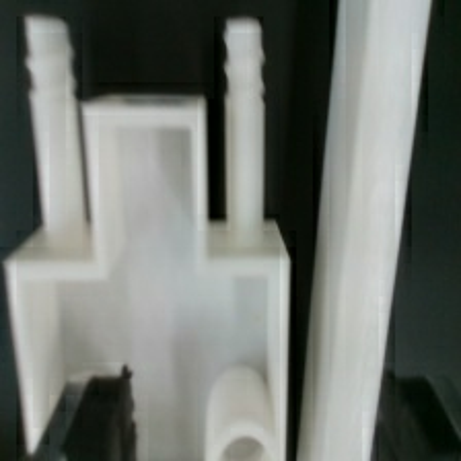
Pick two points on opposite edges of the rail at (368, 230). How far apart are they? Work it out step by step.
Physical span ≈ 3.3 cm
Opposite edges: (319, 226), (399, 233)
Span in pixels = √((399 − 319)² + (233 − 226)²) = 80 px
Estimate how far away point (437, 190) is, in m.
0.150
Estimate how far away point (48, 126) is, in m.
0.121
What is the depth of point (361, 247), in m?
0.120
